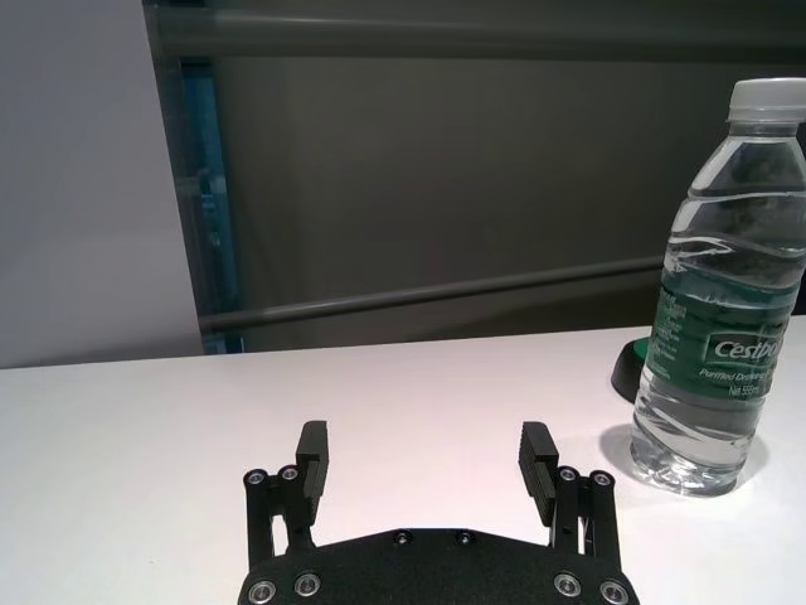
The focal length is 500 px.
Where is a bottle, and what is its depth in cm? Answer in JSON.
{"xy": [723, 303], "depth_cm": 24.4}
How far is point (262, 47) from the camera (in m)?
0.535
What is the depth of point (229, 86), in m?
0.760
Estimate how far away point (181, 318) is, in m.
0.483
